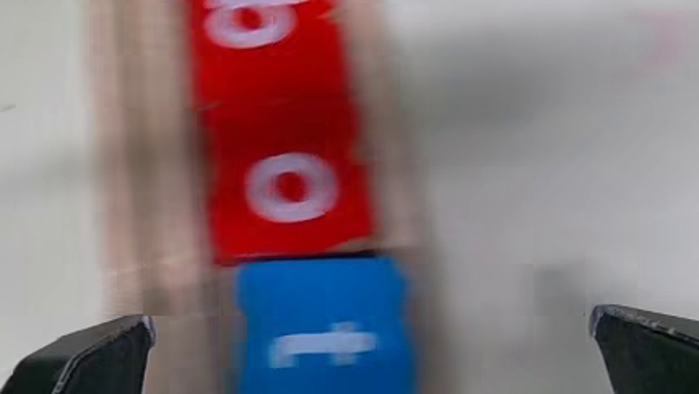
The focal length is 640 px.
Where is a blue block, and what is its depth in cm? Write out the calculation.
Location: (327, 347)
Edges: (241, 352), (412, 344)
Size in the image = √((412 − 241)² + (352 − 344)²) = 171 px
Actual size ≈ 3.3 cm
Distance from the camera = focal length × actual size ÷ size in the image = 640 × 3.3 ÷ 171 = 12.4 cm
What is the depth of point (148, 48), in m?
0.150
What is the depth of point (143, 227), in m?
0.144
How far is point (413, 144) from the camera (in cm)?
15.3
